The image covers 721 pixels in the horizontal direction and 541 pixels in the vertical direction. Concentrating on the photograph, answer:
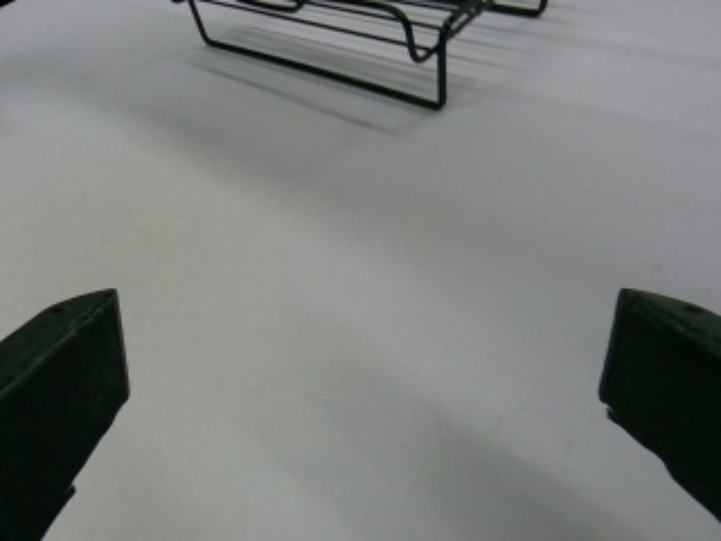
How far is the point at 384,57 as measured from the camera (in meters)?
0.295

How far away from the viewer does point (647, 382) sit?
86mm

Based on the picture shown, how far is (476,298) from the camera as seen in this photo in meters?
0.177

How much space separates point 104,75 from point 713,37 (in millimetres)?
368

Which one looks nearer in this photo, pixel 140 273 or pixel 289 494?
pixel 289 494

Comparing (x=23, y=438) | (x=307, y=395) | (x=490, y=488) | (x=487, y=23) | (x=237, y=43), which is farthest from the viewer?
(x=237, y=43)

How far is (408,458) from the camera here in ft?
0.470

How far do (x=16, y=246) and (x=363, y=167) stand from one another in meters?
0.175

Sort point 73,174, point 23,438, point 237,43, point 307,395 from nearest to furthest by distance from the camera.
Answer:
point 23,438 < point 307,395 < point 73,174 < point 237,43

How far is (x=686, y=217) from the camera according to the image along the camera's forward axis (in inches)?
7.48

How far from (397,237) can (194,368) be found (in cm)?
9.3

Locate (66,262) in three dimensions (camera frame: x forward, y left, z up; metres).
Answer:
(0.214, 0.136, 0.004)

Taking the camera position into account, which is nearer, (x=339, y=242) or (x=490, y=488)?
(x=490, y=488)

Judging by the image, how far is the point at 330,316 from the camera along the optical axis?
0.179m

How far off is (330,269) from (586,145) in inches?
4.97

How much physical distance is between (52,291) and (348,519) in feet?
0.526

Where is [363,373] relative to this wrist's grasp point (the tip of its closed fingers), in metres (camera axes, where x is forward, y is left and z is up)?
(0.050, -0.002, -0.026)

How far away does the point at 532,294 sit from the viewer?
176 mm

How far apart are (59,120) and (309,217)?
208 millimetres

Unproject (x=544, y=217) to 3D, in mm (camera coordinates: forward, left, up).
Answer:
(198, -71, 21)

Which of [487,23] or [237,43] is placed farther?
[237,43]

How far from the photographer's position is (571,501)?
13.3 cm

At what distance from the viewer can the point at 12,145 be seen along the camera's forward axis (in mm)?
290

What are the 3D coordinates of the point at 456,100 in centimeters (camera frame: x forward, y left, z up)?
(25.7, -4.9, 8.8)

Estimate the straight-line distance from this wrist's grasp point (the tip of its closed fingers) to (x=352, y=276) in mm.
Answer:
78

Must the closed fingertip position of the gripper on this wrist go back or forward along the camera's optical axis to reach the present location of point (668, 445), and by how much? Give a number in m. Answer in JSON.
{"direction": "back", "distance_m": 0.029}

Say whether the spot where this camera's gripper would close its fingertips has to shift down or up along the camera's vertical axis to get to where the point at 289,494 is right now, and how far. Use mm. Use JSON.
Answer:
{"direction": "down", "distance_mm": 56}
